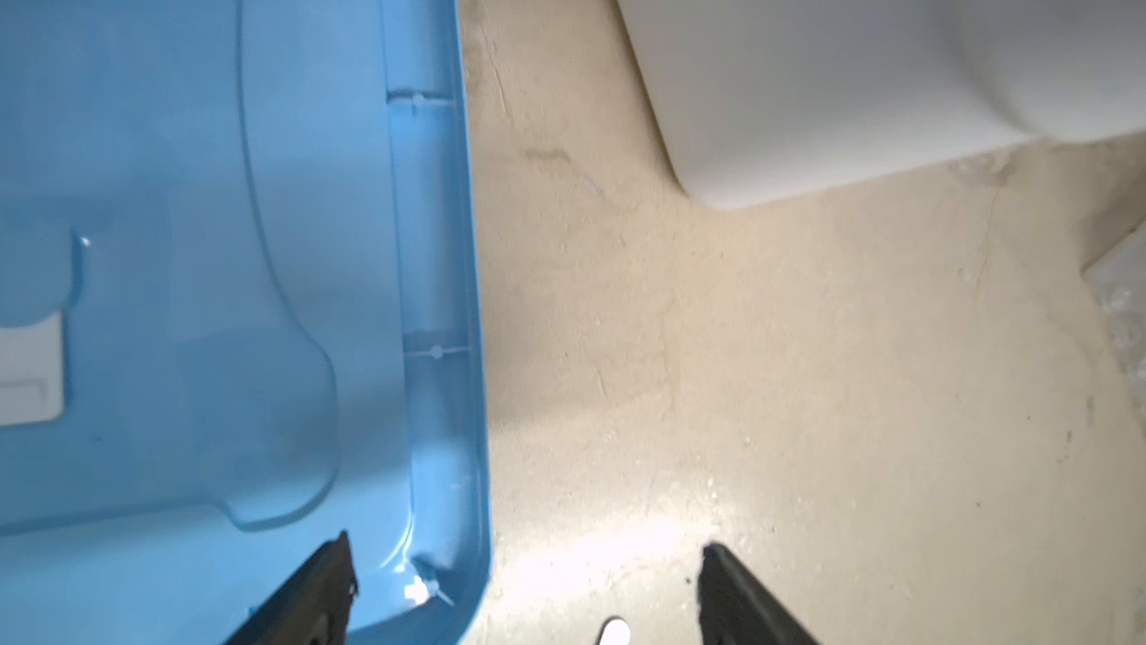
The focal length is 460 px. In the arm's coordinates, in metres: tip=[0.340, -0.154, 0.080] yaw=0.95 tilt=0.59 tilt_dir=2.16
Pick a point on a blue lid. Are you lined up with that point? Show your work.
Blue lid: at (143, 197)
Spot straight below the gripper: (480, 491)
Offset right in the image ~ -0.098 m
Offset up in the image ~ 0.084 m
Image right, in the arm's axes = (cos(yaw), sin(yaw)) = (cos(0.95), sin(0.95)) = (0.582, 0.813)
Image up, in the arm's axes = (-sin(yaw), cos(yaw)) = (-0.813, 0.582)
Move = offset right * image right + offset up * image up = -0.098 * (0.582, 0.813) + 0.084 * (-0.813, 0.582) = (-0.125, -0.031) m
New position = tip + move = (0.340, -0.154) + (-0.125, -0.031) = (0.215, -0.185) m
Length of the move = sqrt((-0.125)**2 + (-0.031)**2) = 0.129 m
Lined up (within 0.02 m)? 0.129 >= 0.02, so no
